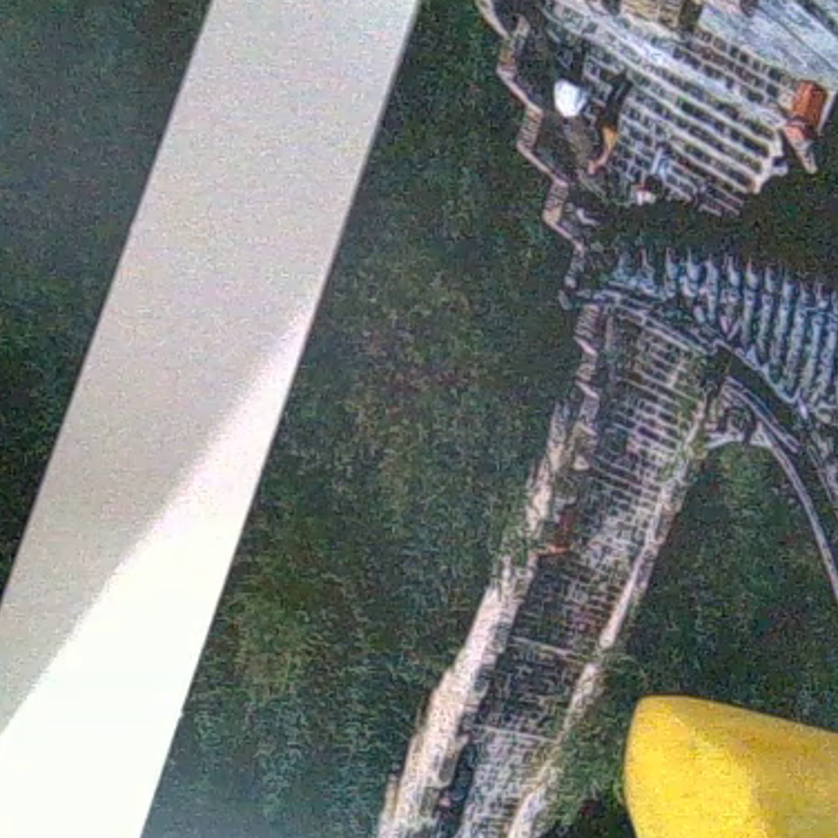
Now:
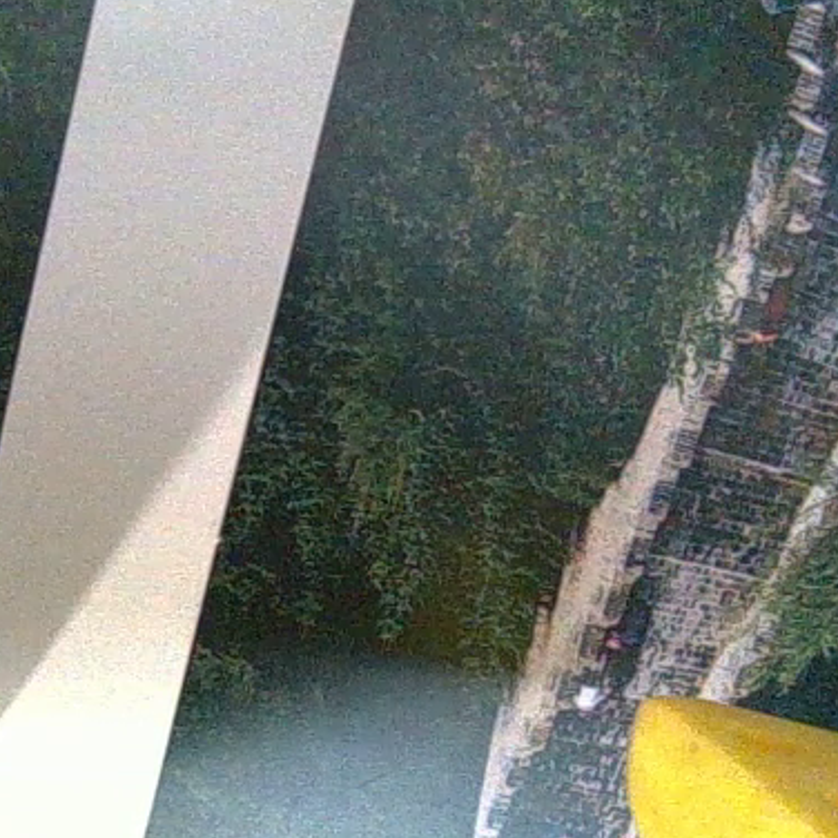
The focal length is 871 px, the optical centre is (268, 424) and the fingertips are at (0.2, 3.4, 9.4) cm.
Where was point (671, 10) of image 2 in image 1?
[501, 301]
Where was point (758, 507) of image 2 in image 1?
[550, 682]
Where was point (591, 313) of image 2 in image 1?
[438, 530]
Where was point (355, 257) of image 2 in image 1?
[262, 483]
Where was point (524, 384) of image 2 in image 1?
[387, 588]
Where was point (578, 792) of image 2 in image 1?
out of view
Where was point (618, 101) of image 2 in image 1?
[463, 366]
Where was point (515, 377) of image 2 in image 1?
[380, 583]
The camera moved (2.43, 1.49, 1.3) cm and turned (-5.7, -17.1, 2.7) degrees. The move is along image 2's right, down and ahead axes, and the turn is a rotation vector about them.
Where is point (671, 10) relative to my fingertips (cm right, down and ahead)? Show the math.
In image 1: (501, 301)
Lens distortion: small
Corrected for the turn = (501, 301) rotated by (5.7, 17.1, -2.7) degrees = (813, 167)
Disparity in y = 167 - 10 = 157 px
Pixels from centre = 167 - 424 = -257 px
Depth = (focal length * move down - pixels from centre * move ahead) / disparity = (871 * 1.49 - (-257) * 1.3) / 157 = (1297.79 - (-334.1)) / 157 = 1631.89 / 157 = 10.4 cm
Right of the camera = (x - centre x) * depth / focal length = (671 - 268) * 10.4 / 871 = 4.8 cm
Down from the camera = (y - centre y) * depth / focal length = (10 - 424) * 10.4 / 871 = -4.9 cm
Offset = (right, down, depth) - fingertips = (4.8, -4.9, 10.4) - (0.2, 3.4, 9.4) = (4.6, -8.3, 1.0) cm
Between the fingers? no
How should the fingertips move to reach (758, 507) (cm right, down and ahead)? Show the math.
In image 1: (550, 682)
Lens distortion: small
Corrected for the turn = (550, 682) rotated by (5.7, 17.1, -2.7) degrees = (879, 601)
Disparity in x = 879 - 758 = 121 px
Pixels from centre = 879 - 268 = 611 px
Depth = (focal length * move right - pixels from centre * move ahead) / disparity = (871 * 2.43 - 611 * 1.3) / 121 = (2116.53 - 794.3) / 121 = 1322.23 / 121 = 10.9 cm
Right of the camera = (x - centre x) * depth / focal length = (758 - 268) * 10.9 / 871 = 6.1 cm
Down from the camera = (y - centre y) * depth / focal length = (507 - 424) * 10.9 / 871 = 1.0 cm
Offset = (right, down, depth) - fingertips = (6.1, 1.0, 10.9) - (0.2, 3.4, 9.4) = (5.9, -2.4, 1.5) cm
Between the fingers? no
